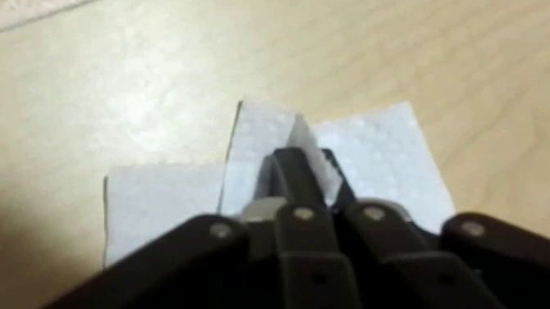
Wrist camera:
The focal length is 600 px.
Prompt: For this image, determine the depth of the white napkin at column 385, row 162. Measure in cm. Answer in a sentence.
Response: The z-distance from the camera to the white napkin at column 385, row 162 is 18.6 cm.

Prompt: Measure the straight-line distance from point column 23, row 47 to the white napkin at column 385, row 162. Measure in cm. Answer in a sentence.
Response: Going straight from point column 23, row 47 to the white napkin at column 385, row 162 covers 11.2 cm.

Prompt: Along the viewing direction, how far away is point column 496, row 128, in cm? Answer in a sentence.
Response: Seen from the camera, point column 496, row 128 lies at a depth of 20.8 cm.

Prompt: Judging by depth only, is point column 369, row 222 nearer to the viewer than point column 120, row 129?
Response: Yes

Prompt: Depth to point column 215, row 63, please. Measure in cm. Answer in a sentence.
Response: Seen from the camera, point column 215, row 63 lies at a depth of 18.2 cm.

